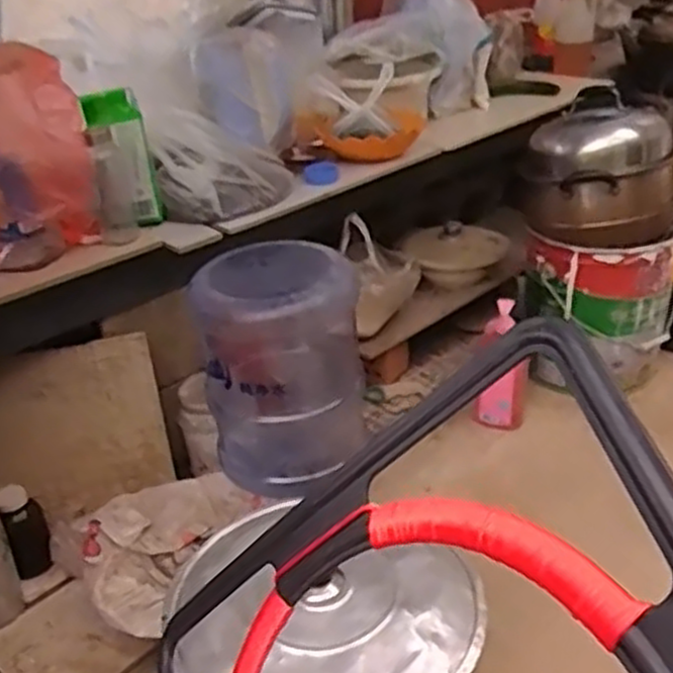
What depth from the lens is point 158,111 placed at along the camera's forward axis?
1338 mm

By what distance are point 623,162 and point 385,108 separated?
44.5 centimetres

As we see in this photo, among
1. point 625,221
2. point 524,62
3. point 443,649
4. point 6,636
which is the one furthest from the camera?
point 524,62

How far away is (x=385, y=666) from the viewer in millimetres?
757

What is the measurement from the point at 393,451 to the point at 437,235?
4.810 feet

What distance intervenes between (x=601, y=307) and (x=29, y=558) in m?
1.132

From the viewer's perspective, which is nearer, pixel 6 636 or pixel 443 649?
pixel 443 649

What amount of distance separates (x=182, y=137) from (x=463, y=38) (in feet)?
2.123

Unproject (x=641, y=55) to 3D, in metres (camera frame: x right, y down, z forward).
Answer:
(0.757, -0.697, 2.011)

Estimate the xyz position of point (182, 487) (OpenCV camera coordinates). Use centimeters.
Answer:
(-26.5, 26.0, 131.2)

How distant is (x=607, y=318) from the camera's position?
59.63 inches

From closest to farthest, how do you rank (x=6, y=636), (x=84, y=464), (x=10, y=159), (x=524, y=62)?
1. (x=10, y=159)
2. (x=6, y=636)
3. (x=84, y=464)
4. (x=524, y=62)

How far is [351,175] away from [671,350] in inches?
32.03

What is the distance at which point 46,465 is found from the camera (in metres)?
1.287

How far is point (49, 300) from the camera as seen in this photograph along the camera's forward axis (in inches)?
46.57

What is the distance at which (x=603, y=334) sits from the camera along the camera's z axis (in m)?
1.532

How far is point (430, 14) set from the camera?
1581 millimetres

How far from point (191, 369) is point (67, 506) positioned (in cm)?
32.4

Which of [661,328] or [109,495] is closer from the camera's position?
[109,495]

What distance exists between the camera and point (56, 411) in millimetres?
1283

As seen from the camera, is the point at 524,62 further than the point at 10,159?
Yes

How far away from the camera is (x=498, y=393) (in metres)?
1.525

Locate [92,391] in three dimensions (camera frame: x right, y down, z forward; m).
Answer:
(-0.417, 0.095, 1.310)
